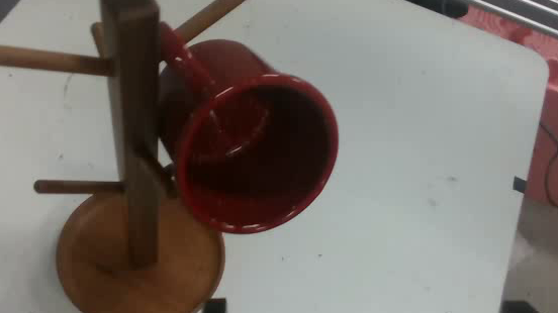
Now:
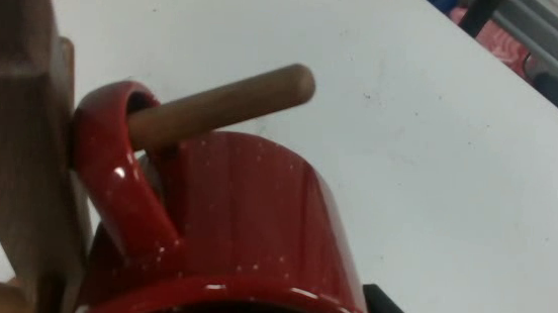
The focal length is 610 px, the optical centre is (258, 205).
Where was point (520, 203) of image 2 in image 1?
[374, 66]
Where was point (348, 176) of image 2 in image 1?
hidden
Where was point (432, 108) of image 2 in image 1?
[293, 24]
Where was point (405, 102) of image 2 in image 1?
[274, 26]
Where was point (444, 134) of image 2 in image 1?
[308, 39]
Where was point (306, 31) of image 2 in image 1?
[186, 0]
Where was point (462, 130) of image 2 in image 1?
[319, 32]
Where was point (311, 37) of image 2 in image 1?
[191, 3]
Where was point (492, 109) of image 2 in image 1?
[334, 10]
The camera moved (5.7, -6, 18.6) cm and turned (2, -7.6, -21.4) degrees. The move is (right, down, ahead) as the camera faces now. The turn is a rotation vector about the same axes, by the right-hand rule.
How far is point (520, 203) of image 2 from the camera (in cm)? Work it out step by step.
In image 1: (374, 66)
Lens distortion: small
Corrected for the turn = (374, 66) rotated by (-2, 7.6, 21.4) degrees = (499, 151)
Disparity in y = 151 - 203 = -52 px
Pixels from centre = 151 - 205 = -54 px
Depth = (focal length * move down - pixels from centre * move ahead) / disparity = (610 * (-6) - (-54) * 18.6) / (-52) = (-3660 - (-1004.4)) / (-52) = -2655.6 / (-52) = 51.1 cm
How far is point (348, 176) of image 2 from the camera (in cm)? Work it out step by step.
In image 1: hidden, so can't triangulate
Depth: about 49.6 cm
